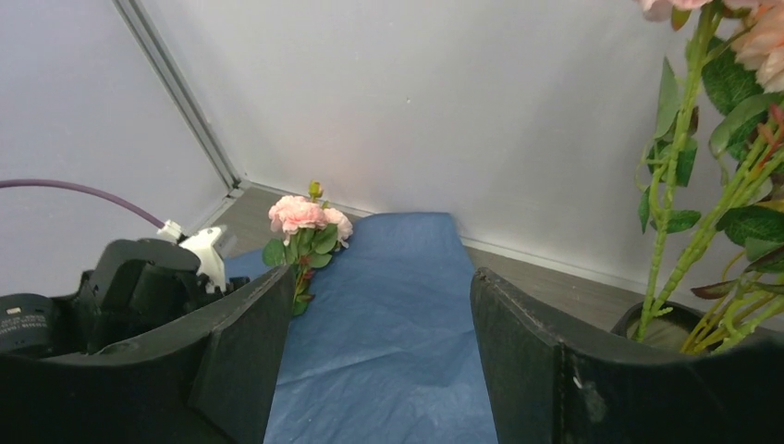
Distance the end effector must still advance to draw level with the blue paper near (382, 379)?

About 4 inches.

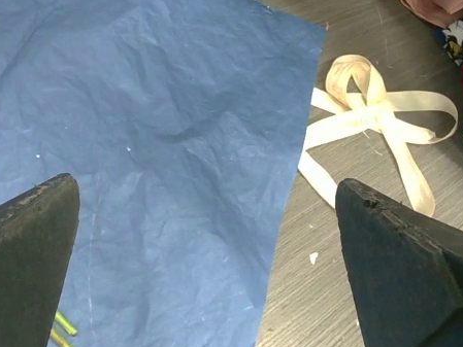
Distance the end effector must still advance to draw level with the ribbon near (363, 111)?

About 9 inches.

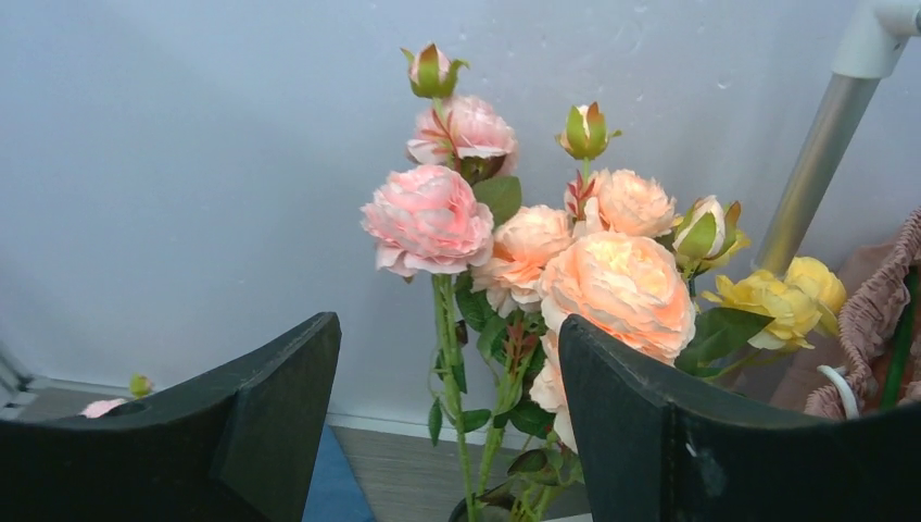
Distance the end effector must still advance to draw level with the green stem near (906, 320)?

About 3 inches.

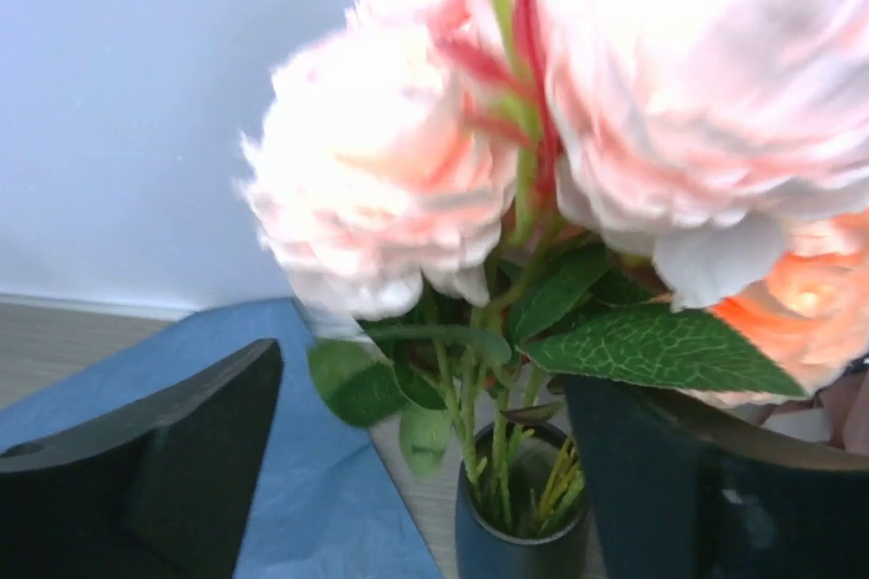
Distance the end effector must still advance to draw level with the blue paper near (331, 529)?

About 2 inches.

